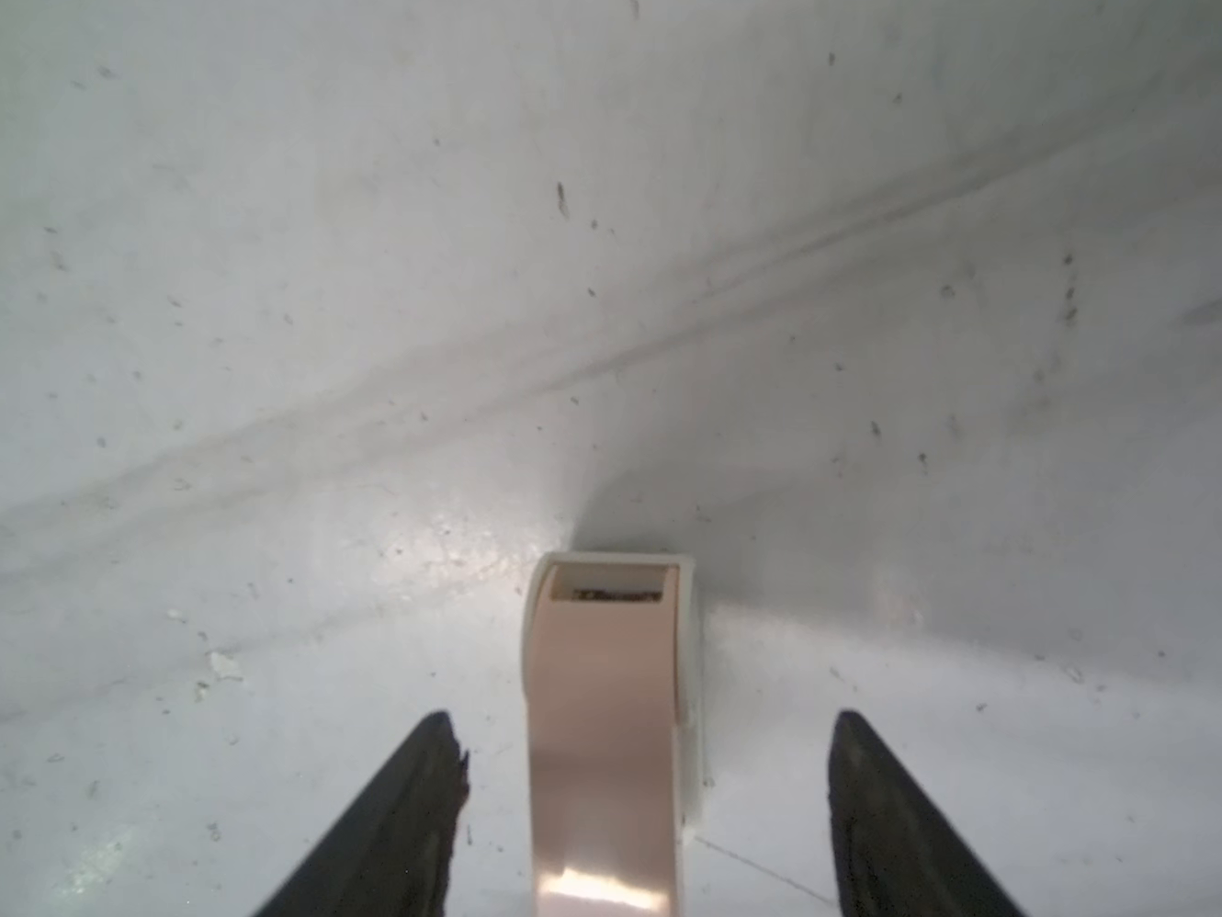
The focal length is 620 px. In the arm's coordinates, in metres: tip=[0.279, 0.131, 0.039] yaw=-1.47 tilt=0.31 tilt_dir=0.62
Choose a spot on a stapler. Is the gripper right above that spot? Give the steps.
Stapler: at (605, 703)
Where the gripper would land: (646, 747)
Error right in the image ≈ -0.006 m
Error up in the image ≈ 0.007 m
Image right, in the arm's axes = (cos(yaw), sin(yaw)) = (cos(-1.47), sin(-1.47)) = (0.101, -0.995)
Image up, in the arm's axes = (-sin(yaw), cos(yaw)) = (0.995, 0.101)
Move = error right · image right + error up · image up = -0.006 · (0.101, -0.995) + 0.007 · (0.995, 0.101) = (0.006, 0.007) m
New position = tip + move = (0.279, 0.131) + (0.006, 0.007) = (0.285, 0.138) m
Length of the move = √(0.006² + 0.007²) = 0.009 m
Lined up (within 0.02 m)? 0.009 < 0.02, so yes
